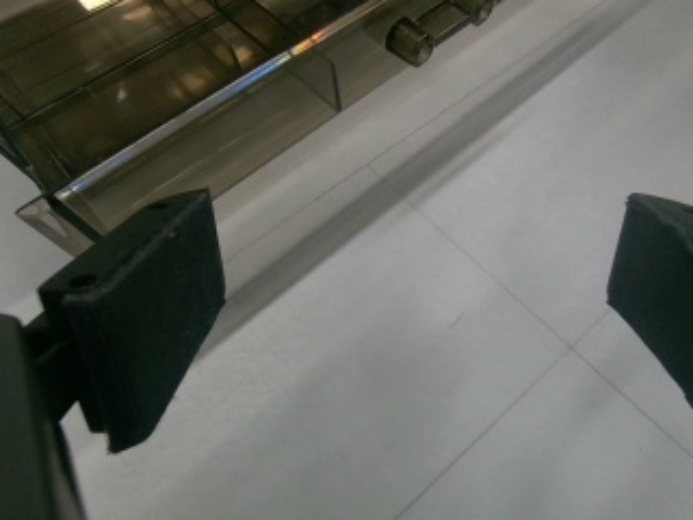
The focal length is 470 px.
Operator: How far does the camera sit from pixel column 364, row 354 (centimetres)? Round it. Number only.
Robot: 14
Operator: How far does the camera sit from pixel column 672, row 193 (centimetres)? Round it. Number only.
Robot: 15
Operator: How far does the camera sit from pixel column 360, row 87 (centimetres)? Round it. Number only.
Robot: 14
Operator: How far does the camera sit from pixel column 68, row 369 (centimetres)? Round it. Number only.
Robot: 7
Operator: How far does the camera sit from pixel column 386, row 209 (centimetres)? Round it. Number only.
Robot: 16
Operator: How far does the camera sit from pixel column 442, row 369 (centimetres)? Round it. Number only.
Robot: 13
